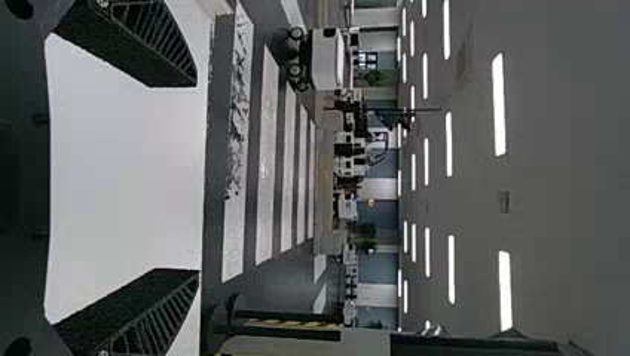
lens-to-point <540, 92> distance (feet) = 10.1
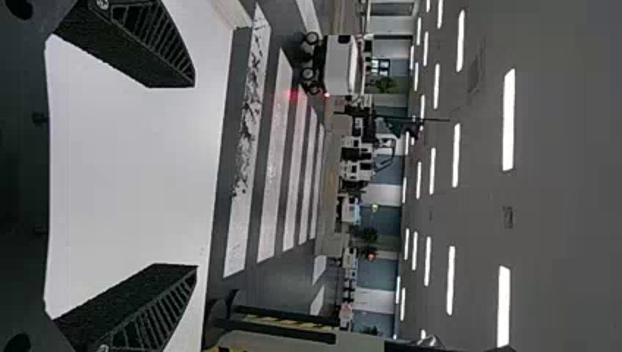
lens-to-point <342, 308> distance (feet) = 39.0
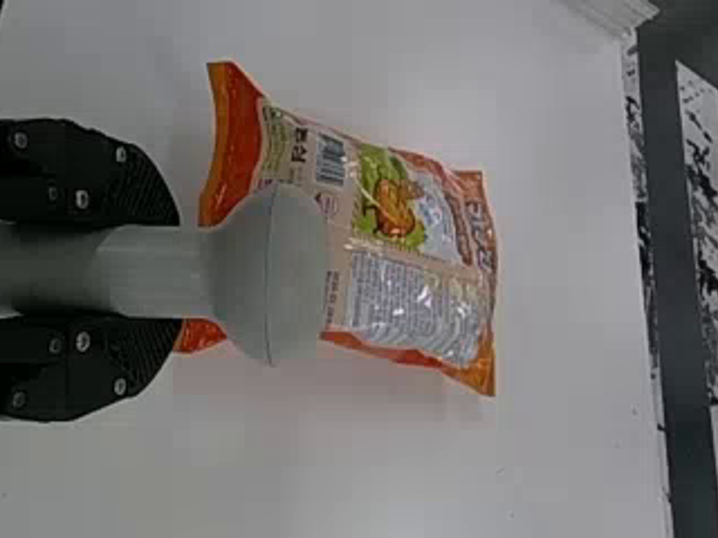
lens-to-point <90, 54> distance (feet) = 0.9
